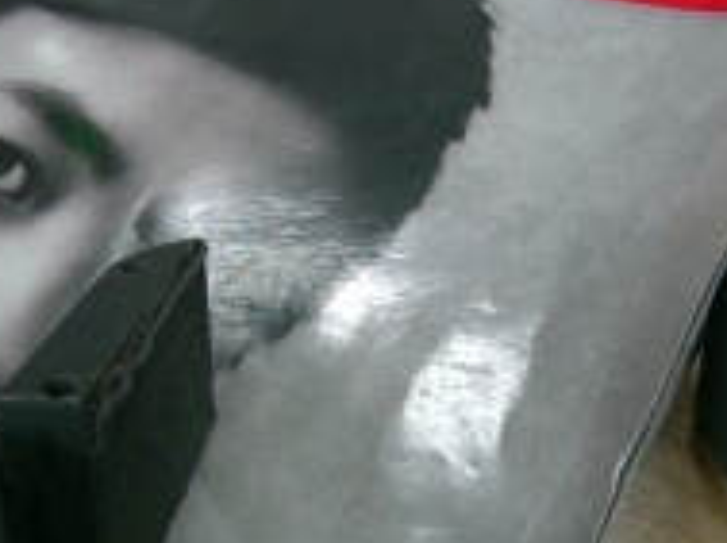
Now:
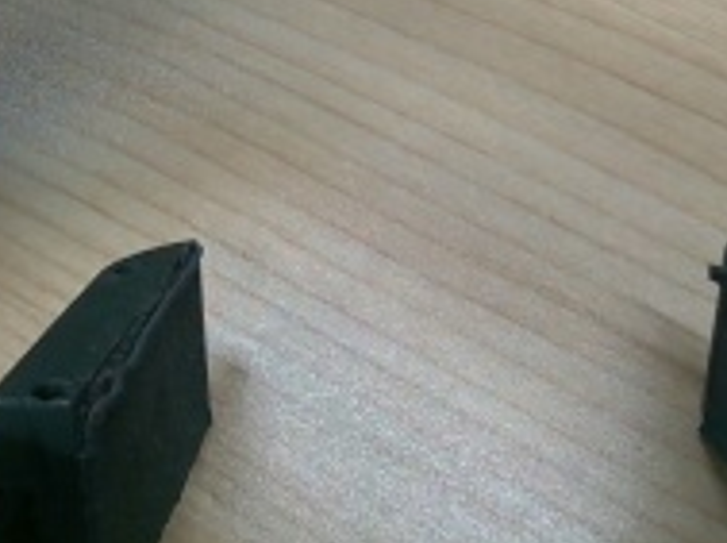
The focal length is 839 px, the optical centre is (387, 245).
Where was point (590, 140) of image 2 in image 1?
out of view
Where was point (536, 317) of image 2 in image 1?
out of view
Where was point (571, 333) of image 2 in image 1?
out of view
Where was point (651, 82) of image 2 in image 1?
out of view
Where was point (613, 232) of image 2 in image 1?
out of view
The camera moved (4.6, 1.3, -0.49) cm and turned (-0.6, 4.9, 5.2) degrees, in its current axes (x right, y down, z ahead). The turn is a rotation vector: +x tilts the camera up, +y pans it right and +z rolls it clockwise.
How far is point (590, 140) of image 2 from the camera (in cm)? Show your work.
Same point in image 1: out of view, so can't triangulate
Depth by eye ~ 12.5 cm
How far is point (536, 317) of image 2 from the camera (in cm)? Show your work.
Same point in image 1: out of view, so can't triangulate
Depth by eye ~ 11.2 cm
